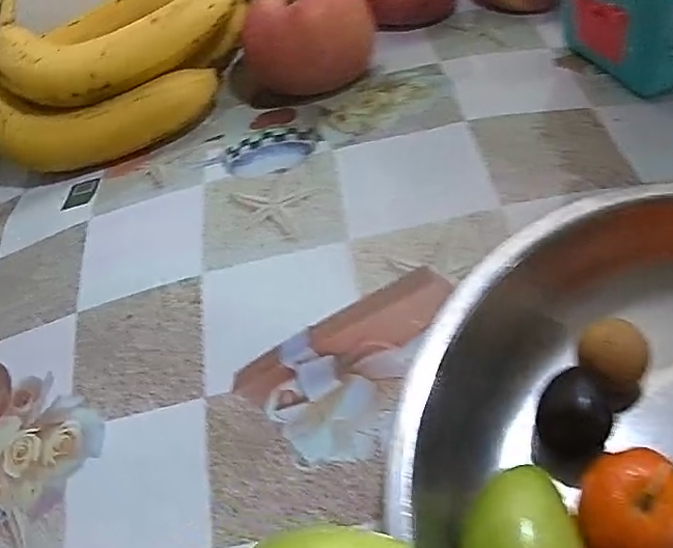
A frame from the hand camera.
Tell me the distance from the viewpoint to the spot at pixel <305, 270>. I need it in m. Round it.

0.27 m

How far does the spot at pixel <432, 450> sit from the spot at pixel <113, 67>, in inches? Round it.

11 in

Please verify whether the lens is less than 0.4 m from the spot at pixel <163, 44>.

yes

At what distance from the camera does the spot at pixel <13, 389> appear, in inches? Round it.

11 in

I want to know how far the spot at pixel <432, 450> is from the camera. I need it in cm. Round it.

19 cm

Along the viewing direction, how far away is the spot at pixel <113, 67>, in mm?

330 mm

